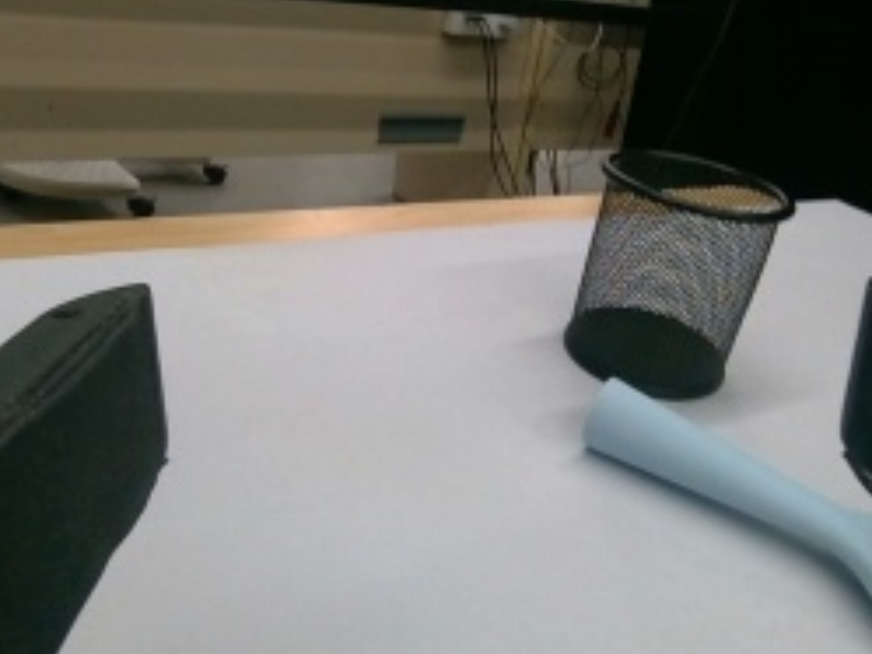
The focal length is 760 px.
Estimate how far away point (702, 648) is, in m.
0.23
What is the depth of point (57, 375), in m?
0.07
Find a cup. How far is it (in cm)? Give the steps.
Position in the image: (688, 222)
Edge pixels: (591, 248), (747, 300)
Size in the image = sqrt((747 - 591)^2 + (300 - 248)^2) = 164 px
True size: about 7.5 cm
Distance from the camera = focal length * true size / size in the image = 760 * 7.5 / 164 = 34.8 cm
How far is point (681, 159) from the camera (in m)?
0.40
